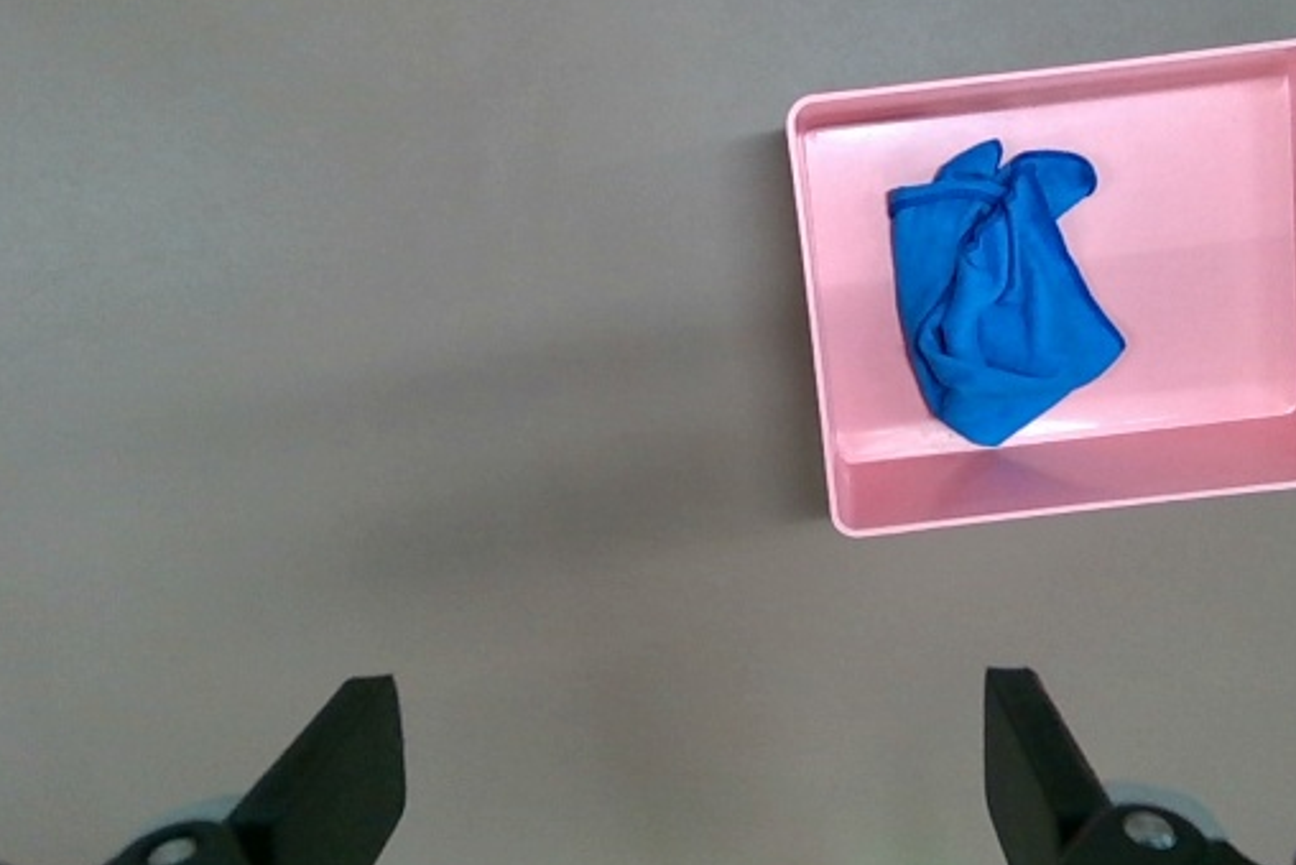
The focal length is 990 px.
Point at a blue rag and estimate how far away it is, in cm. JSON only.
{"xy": [1003, 325], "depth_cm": 59.7}
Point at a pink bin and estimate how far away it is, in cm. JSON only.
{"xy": [1243, 236], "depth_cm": 61.4}
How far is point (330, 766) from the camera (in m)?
0.126
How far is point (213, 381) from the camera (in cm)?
64.4
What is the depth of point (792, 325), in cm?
63.1
